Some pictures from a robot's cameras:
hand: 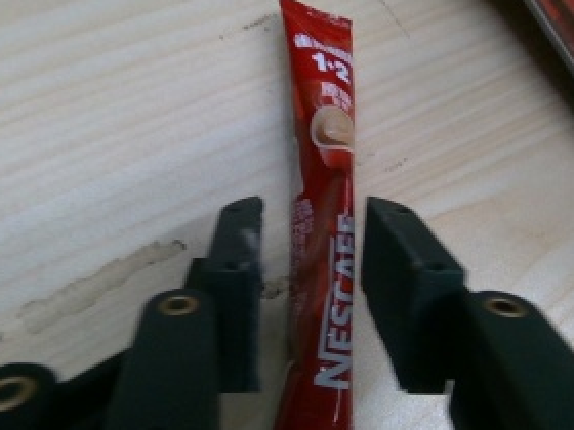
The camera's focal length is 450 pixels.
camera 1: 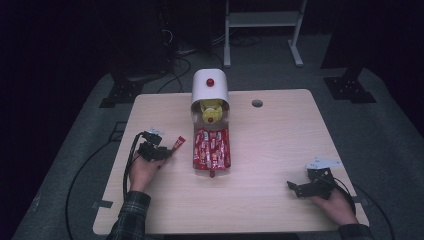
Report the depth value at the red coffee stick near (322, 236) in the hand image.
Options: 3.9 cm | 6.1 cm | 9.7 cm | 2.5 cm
9.7 cm
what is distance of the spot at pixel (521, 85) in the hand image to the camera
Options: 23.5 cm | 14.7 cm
14.7 cm
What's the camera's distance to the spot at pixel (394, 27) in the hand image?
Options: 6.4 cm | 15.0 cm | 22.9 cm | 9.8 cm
15.0 cm
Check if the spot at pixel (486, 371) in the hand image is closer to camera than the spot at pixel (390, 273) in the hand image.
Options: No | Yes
Yes
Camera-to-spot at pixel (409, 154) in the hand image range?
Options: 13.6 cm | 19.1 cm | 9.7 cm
13.6 cm
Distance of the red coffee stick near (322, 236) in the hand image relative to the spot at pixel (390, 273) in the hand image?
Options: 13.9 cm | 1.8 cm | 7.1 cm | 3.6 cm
1.8 cm
